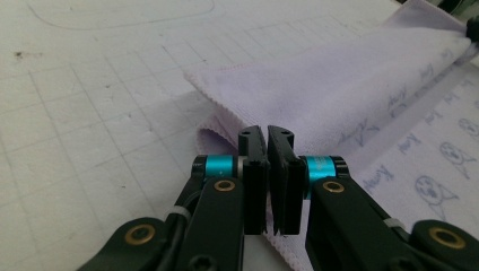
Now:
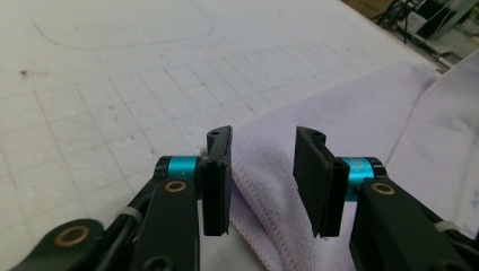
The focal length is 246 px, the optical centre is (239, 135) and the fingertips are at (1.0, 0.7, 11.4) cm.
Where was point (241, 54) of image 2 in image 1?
[243, 30]
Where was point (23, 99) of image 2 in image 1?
[17, 80]
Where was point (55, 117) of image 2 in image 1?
[51, 97]
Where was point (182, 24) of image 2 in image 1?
[181, 2]
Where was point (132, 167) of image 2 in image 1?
[130, 145]
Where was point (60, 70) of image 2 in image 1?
[55, 51]
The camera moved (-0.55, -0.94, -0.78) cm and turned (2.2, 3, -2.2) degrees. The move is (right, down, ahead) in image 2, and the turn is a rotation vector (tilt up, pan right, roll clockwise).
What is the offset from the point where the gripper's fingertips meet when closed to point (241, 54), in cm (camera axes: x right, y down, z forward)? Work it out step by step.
Match in image 1: (243, 30)
Lens distortion: small
Without the rotation = (243, 30) rotated by (-2.2, -3, 2.2) degrees = (234, 41)
Disparity in y = 41 − 54 = -13 px
Pixels from centre = 41 − 135 = -94 px
Depth = (focal length × move down − pixels from centre × move ahead) ÷ disparity = (246 × (-0.94) − (-94) × (-0.78)) ÷ (-13) = (-231.24 − 73.32) ÷ (-13) = -304.56 ÷ (-13) = 23.4 cm
Right of the camera = (x − centre x) × depth ÷ focal length = (241 − 239) × 23.4 ÷ 246 = 0.2 cm
Down from the camera = (y − centre y) × depth ÷ focal length = (54 − 135) × 23.4 ÷ 246 = -7.7 cm
From the fingertips = (right, down, depth) − fingertips = (0.2, -7.7, 23.4) − (1.0, 0.7, 11.4) = (-0.8, -8.4, 12.0) cm
Between the fingers? no
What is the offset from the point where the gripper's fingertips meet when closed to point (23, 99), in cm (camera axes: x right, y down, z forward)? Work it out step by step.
Match in image 1: (17, 80)
Lens distortion: small
Without the rotation = (17, 80) rotated by (-2.2, -3, 2.2) degrees = (-3, 78)
Disparity in x = -3 − 23 = -26 px
Pixels from centre = -3 − 239 = -242 px
Depth = (focal length × move right − pixels from centre × move ahead) ÷ disparity = (246 × (-0.55) − (-242) × (-0.78)) ÷ (-26) = (-135.3 − 188.76) ÷ (-26) = -324.06 ÷ (-26) = 12.5 cm
Right of the camera = (x − centre x) × depth ÷ focal length = (23 − 239) × 12.5 ÷ 246 = -11.0 cm
Down from the camera = (y − centre y) × depth ÷ focal length = (99 − 135) × 12.5 ÷ 246 = -1.8 cm
From the fingertips = (right, down, depth) − fingertips = (-11.0, -1.8, 12.5) − (1.0, 0.7, 11.4) = (-12.0, -2.5, 1.1) cm
Between the fingers? no
